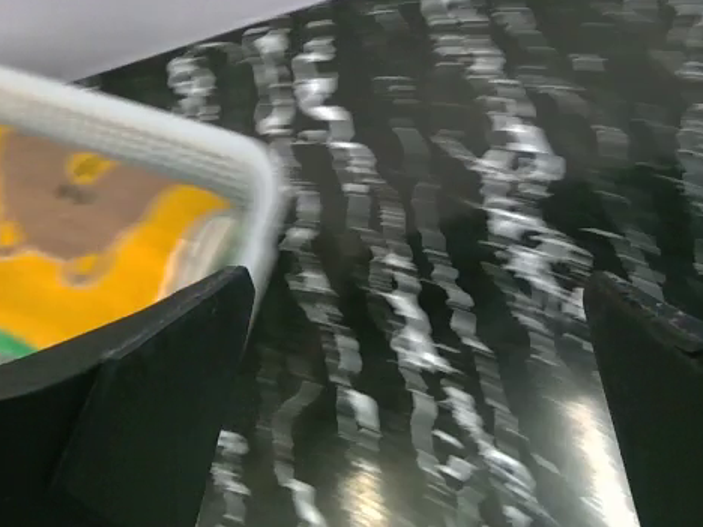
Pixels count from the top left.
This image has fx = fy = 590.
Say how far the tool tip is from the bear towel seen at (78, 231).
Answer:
0.344 m
